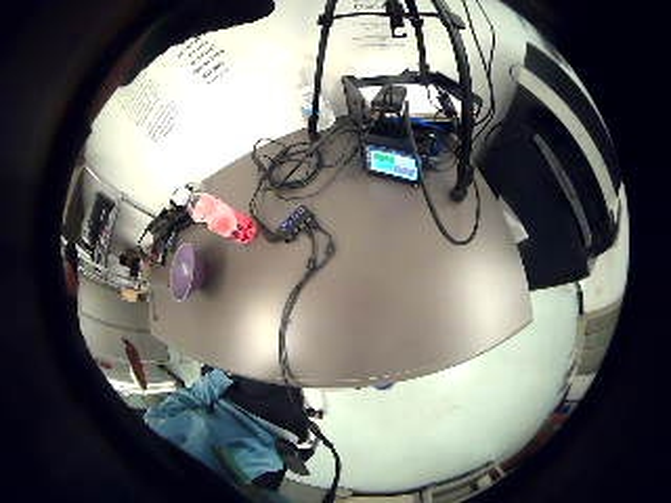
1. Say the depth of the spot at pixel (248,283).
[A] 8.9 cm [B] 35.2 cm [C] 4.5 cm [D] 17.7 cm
[B]
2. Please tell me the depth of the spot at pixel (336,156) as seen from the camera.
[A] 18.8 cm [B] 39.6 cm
[B]
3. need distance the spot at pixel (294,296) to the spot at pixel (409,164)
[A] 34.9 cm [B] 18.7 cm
[A]
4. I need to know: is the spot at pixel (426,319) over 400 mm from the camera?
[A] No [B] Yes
[A]
